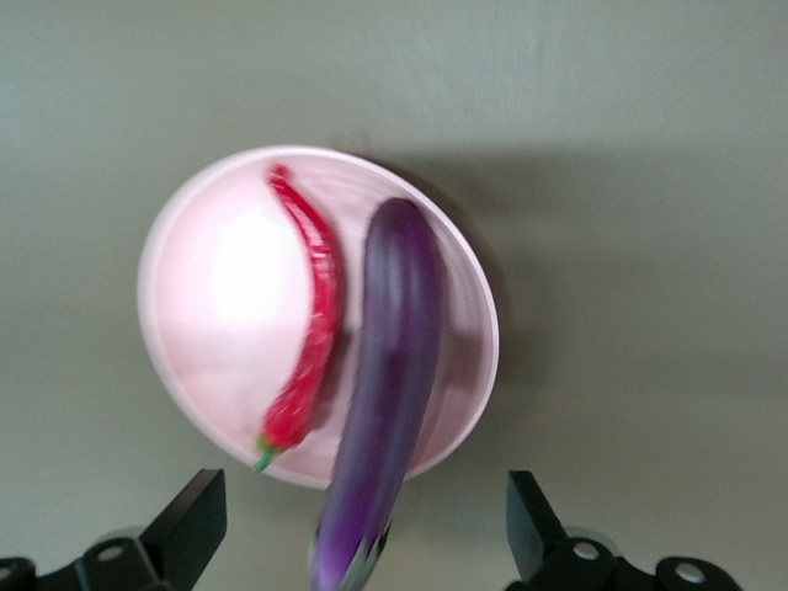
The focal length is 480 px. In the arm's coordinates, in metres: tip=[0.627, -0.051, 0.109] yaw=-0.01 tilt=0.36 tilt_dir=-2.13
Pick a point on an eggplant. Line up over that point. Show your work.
Eggplant: at (383, 383)
Spot straight below the gripper: (401, 382)
Offset right in the image: about -0.008 m
Offset up in the image: about -0.002 m
Image right, in the arm's axes = (cos(yaw), sin(yaw)) = (cos(-0.01), sin(-0.01)) = (1.000, -0.010)
Image up, in the arm's axes = (-sin(yaw), cos(yaw)) = (0.010, 1.000)
Move = offset right * image right + offset up * image up = -0.008 * (1.000, -0.010) + (-0.002) * (0.010, 1.000) = (-0.008, -0.002) m
Target = tip + move = (0.627, -0.051) + (-0.008, -0.002) = (0.619, -0.053) m
Distance to move = sqrt((-0.008)^2 + (-0.002)^2) = 0.008 m
Lined up before moving (within 0.02 m)? 0.008 < 0.02, so yes
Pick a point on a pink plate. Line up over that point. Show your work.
Pink plate: at (197, 297)
Spot straight below the gripper: (401, 382)
Offset right in the image: about -0.129 m
Offset up in the image: about 0.017 m
Image right, in the arm's axes = (cos(yaw), sin(yaw)) = (cos(-0.01), sin(-0.01)) = (1.000, -0.010)
Image up, in the arm's axes = (-sin(yaw), cos(yaw)) = (0.010, 1.000)
Move = offset right * image right + offset up * image up = -0.129 * (1.000, -0.010) + 0.017 * (0.010, 1.000) = (-0.129, 0.018) m
Target = tip + move = (0.627, -0.051) + (-0.129, 0.018) = (0.498, -0.033) m
Distance to move = sqrt((-0.129)^2 + 0.018^2) = 0.130 m
Lined up before moving (within 0.02 m)? 0.130 >= 0.02, so no
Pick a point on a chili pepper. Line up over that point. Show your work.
Chili pepper: at (312, 334)
Spot straight below the gripper: (401, 382)
Offset right in the image: about -0.060 m
Offset up in the image: about -0.003 m
Image right, in the arm's axes = (cos(yaw), sin(yaw)) = (cos(-0.01), sin(-0.01)) = (1.000, -0.010)
Image up, in the arm's axes = (-sin(yaw), cos(yaw)) = (0.010, 1.000)
Move = offset right * image right + offset up * image up = -0.060 * (1.000, -0.010) + (-0.003) * (0.010, 1.000) = (-0.060, -0.002) m
Target = tip + move = (0.627, -0.051) + (-0.060, -0.002) = (0.567, -0.053) m
Distance to move = sqrt((-0.060)^2 + (-0.002)^2) = 0.060 m
Lined up before moving (within 0.02 m)? 0.060 >= 0.02, so no
